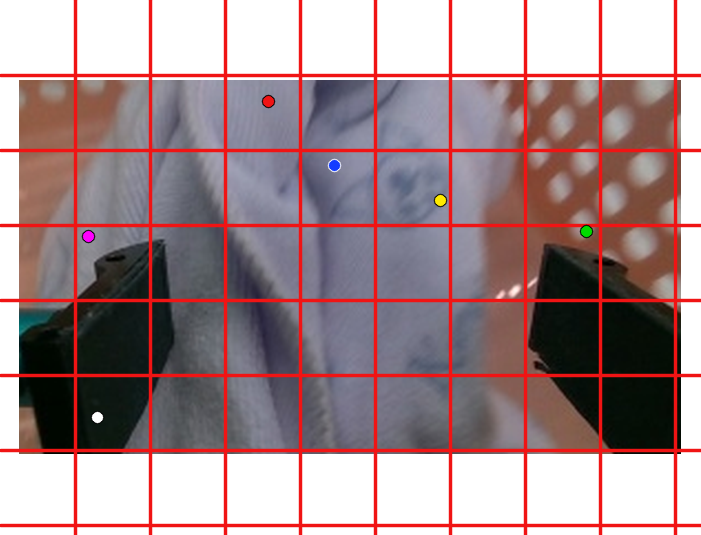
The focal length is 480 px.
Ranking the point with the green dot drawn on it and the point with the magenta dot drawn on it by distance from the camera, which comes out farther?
point with the green dot drawn on it
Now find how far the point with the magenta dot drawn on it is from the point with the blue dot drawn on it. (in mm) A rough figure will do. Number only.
76
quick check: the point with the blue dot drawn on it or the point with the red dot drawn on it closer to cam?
point with the red dot drawn on it
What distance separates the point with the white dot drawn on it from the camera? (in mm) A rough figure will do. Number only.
68
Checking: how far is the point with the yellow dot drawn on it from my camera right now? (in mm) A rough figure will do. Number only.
138
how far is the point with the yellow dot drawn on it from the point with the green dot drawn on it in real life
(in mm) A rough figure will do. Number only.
99
